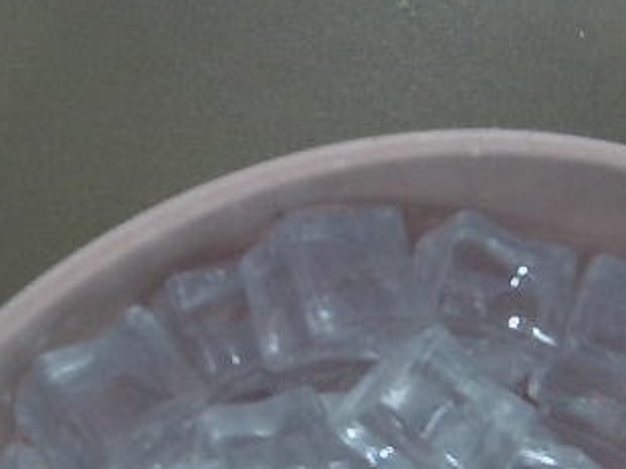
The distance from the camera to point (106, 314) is 14.8 cm.
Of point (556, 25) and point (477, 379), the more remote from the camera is point (556, 25).
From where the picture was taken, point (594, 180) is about 14.0 cm away.
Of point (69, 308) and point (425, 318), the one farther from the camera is point (425, 318).
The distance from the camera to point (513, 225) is 16.2 cm.
